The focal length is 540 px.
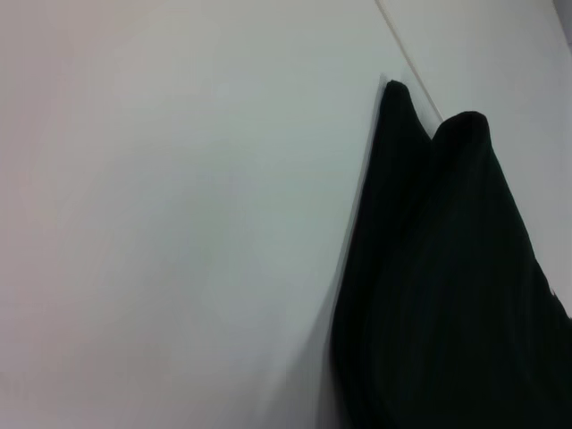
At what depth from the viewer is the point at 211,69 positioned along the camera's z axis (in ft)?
0.608

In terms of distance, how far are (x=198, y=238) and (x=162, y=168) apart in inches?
0.93

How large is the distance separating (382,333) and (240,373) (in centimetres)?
6.8

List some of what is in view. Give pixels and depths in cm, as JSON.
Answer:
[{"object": "black shirt", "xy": [438, 286], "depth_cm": 25.1}, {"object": "white table", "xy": [162, 224], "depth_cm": 15.5}]

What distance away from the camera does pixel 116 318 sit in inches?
5.41

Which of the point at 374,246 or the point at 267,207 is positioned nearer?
the point at 267,207

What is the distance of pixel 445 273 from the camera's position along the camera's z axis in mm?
258

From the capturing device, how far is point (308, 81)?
23.3cm

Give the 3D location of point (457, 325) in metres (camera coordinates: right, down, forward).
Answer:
(0.085, 0.052, 0.262)

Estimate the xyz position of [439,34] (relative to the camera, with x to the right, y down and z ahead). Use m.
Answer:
(0.107, -0.124, 0.370)

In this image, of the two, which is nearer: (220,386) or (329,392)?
(220,386)

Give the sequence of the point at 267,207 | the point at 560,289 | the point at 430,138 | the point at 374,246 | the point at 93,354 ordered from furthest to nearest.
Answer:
the point at 560,289, the point at 430,138, the point at 374,246, the point at 267,207, the point at 93,354

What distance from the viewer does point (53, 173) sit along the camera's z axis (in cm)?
13.2

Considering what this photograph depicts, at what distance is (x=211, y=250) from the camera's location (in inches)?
6.62

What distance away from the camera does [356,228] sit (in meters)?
0.237

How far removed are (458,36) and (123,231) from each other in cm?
33.9

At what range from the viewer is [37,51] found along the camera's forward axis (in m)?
0.135

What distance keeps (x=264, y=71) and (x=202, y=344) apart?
0.108 meters
